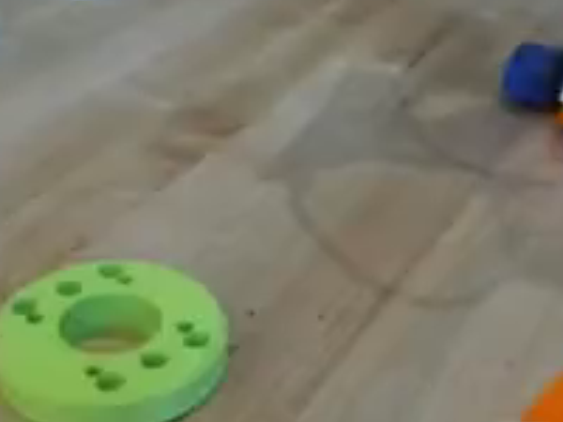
- Any idea how far point (406, 116) is from point (133, 392) in cm? Round it. Say it as you would aloud.
- Twenty-nine centimetres.
- From the camera, how far is point (499, 330) in cm? Round it. Say it as you would aloud.
- Forty-four centimetres.
- Give me the depth of point (406, 116). In cm, please. Round it. Say it as you would aloud.
- Sixty-one centimetres.
- Work out how far point (482, 94) is from the camera's viewpoint. In cm, please. Round it. Say it as you would aloud.
- Sixty-four centimetres.
- Which is nearer in depth, point (333, 226) or point (133, 392)?
- Point (133, 392).
- For the log: distance between point (499, 330) and point (561, 198) in cm? Round it. Say it as you would aloud.
- Twelve centimetres.
